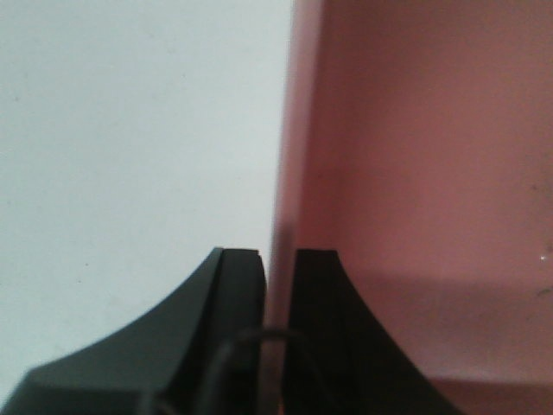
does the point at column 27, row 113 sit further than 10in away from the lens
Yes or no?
no
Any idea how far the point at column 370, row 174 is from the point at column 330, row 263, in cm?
8.4cm
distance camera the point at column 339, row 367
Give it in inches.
2.7in
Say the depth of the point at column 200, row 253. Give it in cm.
20.8cm
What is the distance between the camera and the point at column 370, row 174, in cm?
17.7cm
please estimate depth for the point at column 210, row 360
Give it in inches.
2.9in
